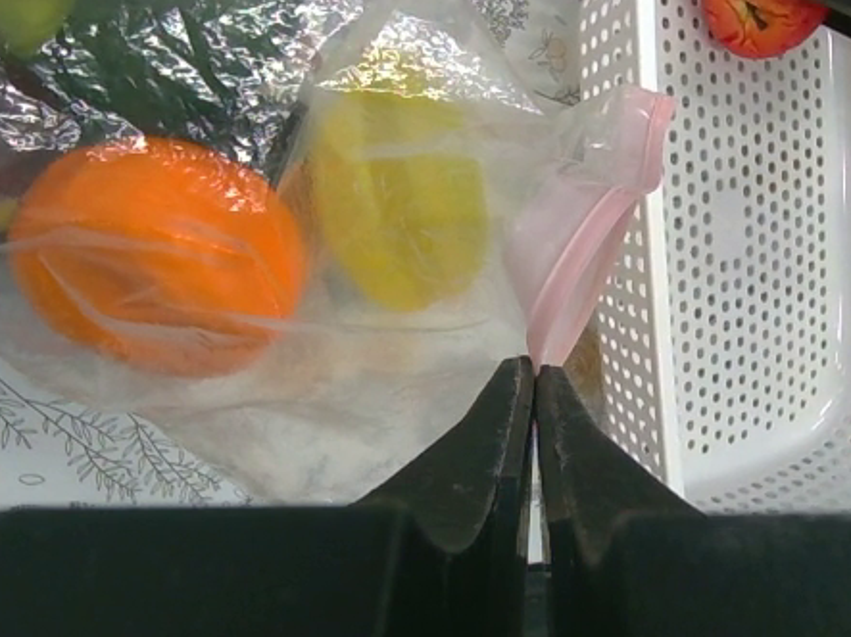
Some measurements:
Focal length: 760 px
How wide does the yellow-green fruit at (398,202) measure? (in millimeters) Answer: 68 millimeters
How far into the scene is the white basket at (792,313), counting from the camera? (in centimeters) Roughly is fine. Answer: 48 centimeters
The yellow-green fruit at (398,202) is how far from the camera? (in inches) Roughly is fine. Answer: 11 inches
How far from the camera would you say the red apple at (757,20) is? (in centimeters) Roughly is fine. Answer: 37 centimeters
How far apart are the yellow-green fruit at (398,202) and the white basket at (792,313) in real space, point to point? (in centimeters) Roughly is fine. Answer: 29 centimeters
